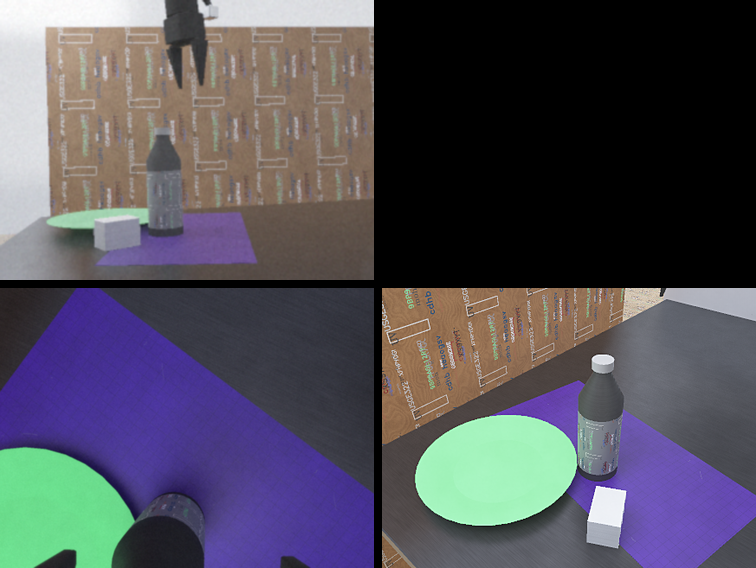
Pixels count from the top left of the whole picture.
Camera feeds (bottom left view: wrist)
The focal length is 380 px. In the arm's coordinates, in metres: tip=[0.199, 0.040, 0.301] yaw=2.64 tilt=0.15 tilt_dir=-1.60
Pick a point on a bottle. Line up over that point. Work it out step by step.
Bottle: pixel (164, 536)
Where the gripper would land: (197, 474)
Offset right in the picture ~ -0.018 m
Offset up in the picture ~ -0.025 m
Picture right, in the arm's axes = (cos(yaw), sin(yaw)) = (cos(2.64), sin(2.64)) = (-0.877, 0.481)
Picture up, in the arm's axes = (-sin(yaw), cos(yaw)) = (-0.481, -0.877)
Move = offset right * picture right + offset up * picture up = -0.018 * (-0.877, 0.481) + (-0.025) * (-0.481, -0.877) = (0.028, 0.013) m
Target = tip + move = (0.199, 0.040) + (0.028, 0.013) = (0.227, 0.053) m
Distance to move = sqrt(0.028**2 + 0.013**2) = 0.031 m
Already lined up (within 0.02 m)? 0.031 >= 0.02, so no
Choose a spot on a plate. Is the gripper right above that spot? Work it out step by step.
Plate: pixel (24, 513)
Where the gripper would land: (197, 474)
Offset right in the picture ~ -0.189 m
Offset up in the picture ~ -0.047 m
Picture right, in the arm's axes = (cos(yaw), sin(yaw)) = (cos(2.64), sin(2.64)) = (-0.877, 0.481)
Picture up, in the arm's axes = (-sin(yaw), cos(yaw)) = (-0.481, -0.877)
Move = offset right * picture right + offset up * picture up = -0.189 * (-0.877, 0.481) + (-0.047) * (-0.481, -0.877) = (0.188, -0.050) m
Target = tip + move = (0.199, 0.040) + (0.188, -0.050) = (0.387, -0.010) m
Distance to move = sqrt(0.188**2 + (-0.050)**2) = 0.195 m
Lined up (within 0.02 m)? 0.195 >= 0.02, so no
